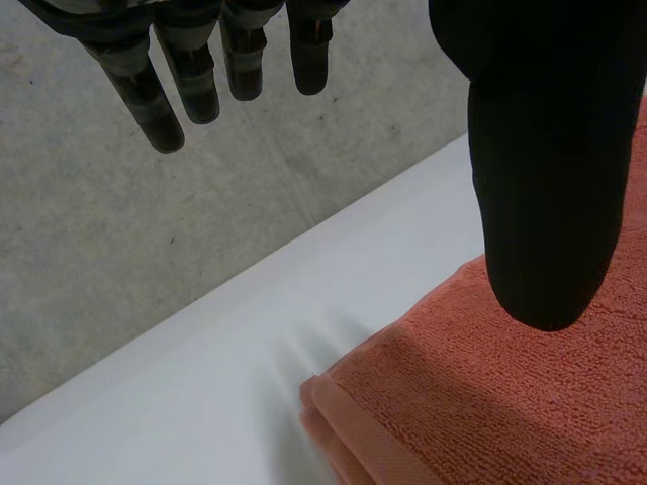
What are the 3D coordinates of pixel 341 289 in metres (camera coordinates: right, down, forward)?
(0.016, 0.041, 0.377)

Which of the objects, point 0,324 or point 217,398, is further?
point 0,324

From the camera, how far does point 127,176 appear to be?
22.80 inches

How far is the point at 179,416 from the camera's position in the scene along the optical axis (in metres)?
0.31

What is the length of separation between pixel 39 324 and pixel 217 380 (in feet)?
1.30

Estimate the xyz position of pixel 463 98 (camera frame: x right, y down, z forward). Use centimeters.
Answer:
(26.5, -28.1, 75.1)

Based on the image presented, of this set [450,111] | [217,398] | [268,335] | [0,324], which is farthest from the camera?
[450,111]

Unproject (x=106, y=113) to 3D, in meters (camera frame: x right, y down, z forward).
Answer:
(-0.309, -0.188, 0.559)

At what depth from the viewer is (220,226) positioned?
2.077 feet

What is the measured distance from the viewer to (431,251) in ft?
1.17

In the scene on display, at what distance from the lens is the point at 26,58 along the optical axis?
521 millimetres

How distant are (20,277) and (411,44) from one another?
0.72 m

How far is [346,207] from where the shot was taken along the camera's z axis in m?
0.70

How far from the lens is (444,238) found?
36.4 cm

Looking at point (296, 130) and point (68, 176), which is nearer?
point (68, 176)

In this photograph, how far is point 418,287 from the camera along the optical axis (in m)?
0.31

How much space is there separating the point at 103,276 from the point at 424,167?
21.17 inches

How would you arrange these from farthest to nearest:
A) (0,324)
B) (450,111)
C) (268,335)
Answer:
(450,111)
(0,324)
(268,335)

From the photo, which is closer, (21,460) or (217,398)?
(217,398)

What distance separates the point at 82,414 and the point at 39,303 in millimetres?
225

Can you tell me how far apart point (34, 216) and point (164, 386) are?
13.73 inches

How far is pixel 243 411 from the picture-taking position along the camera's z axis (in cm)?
27.4

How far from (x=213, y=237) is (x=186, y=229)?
4.3cm
